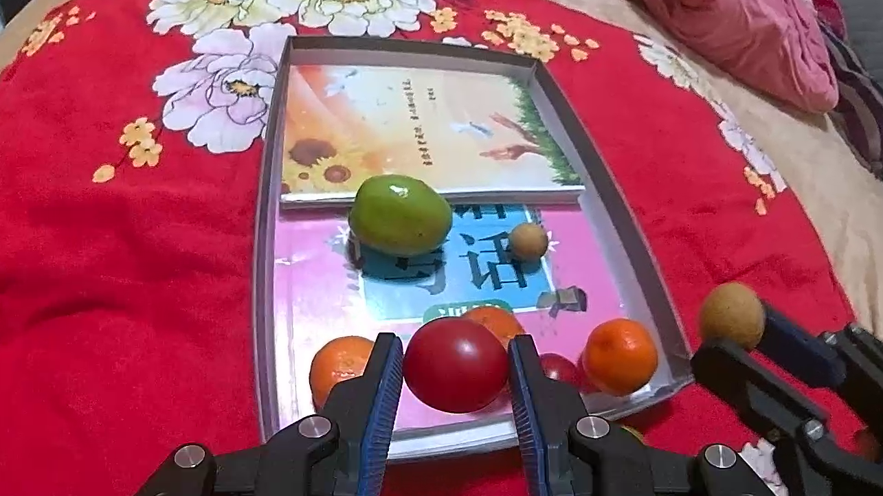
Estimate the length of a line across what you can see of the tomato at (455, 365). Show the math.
True size ≈ 2.8 cm
Endpoints: (455, 317), (455, 413)
Apparent size = 413 - 317 = 96 px
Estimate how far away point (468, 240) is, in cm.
25.6
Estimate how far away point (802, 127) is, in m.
0.608
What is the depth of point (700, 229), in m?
0.319
